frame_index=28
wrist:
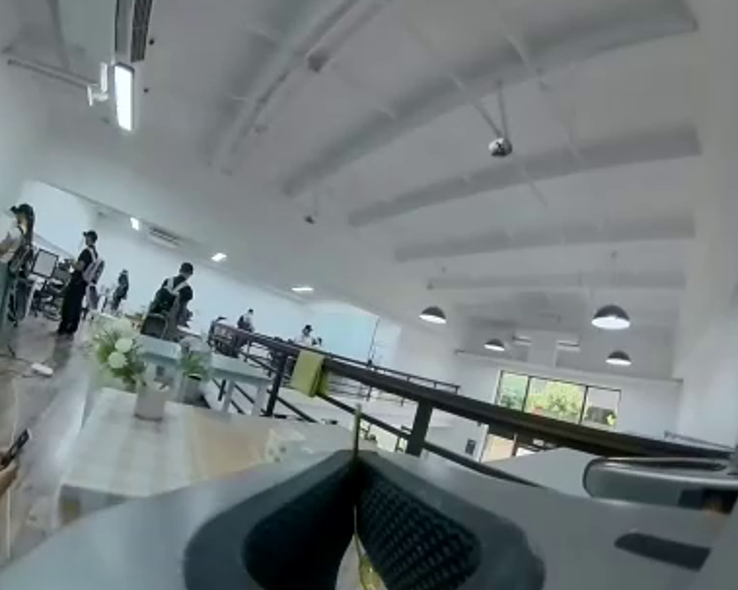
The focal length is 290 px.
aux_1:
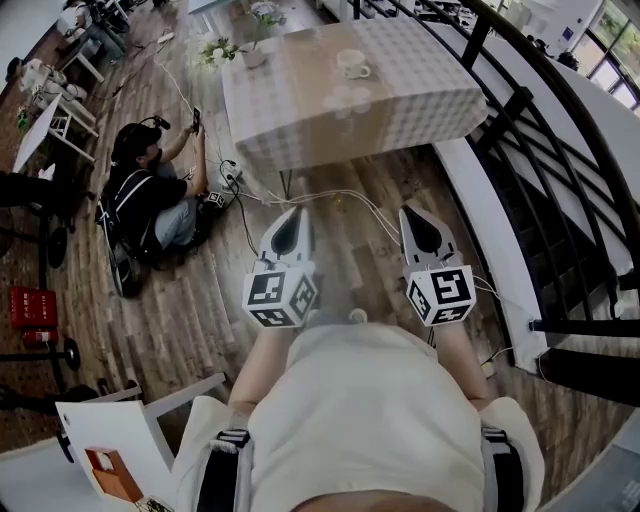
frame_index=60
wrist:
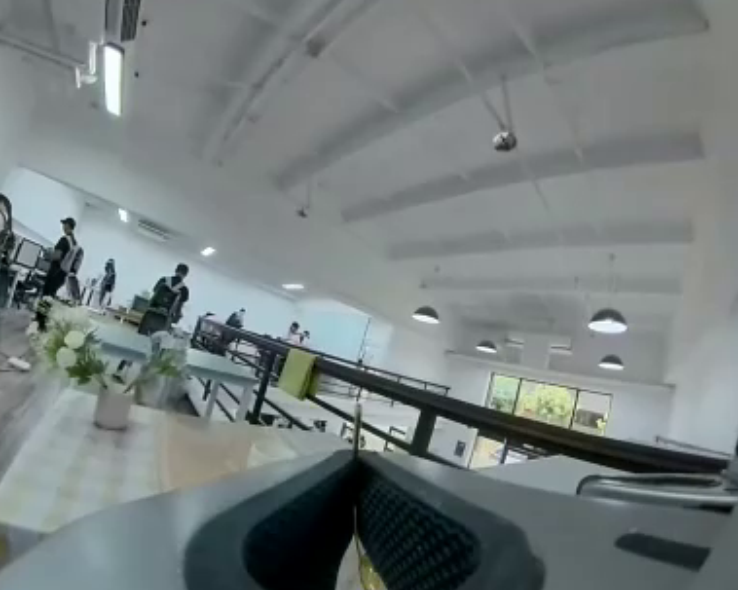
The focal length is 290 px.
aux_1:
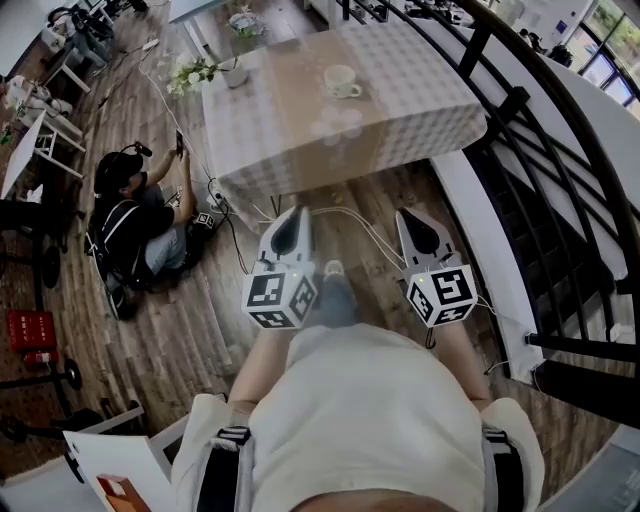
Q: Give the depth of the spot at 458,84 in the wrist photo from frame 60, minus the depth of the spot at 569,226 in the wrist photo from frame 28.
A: -130 cm.
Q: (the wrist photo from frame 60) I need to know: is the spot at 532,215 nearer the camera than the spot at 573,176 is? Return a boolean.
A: False
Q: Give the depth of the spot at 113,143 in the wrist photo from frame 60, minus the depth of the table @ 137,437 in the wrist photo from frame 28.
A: 229 cm.
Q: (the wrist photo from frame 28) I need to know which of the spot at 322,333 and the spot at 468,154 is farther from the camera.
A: The spot at 322,333.
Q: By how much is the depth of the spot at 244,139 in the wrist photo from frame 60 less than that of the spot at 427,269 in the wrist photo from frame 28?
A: 232 cm.
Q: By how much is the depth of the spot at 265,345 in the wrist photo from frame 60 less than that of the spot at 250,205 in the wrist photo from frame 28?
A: 206 cm.
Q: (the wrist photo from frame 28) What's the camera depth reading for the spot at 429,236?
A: About 467 cm.
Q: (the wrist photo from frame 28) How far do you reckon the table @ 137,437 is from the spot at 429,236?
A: About 463 cm.
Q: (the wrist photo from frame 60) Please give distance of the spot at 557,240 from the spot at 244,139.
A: About 410 cm.
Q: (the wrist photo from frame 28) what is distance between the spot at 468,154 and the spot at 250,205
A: About 304 cm.
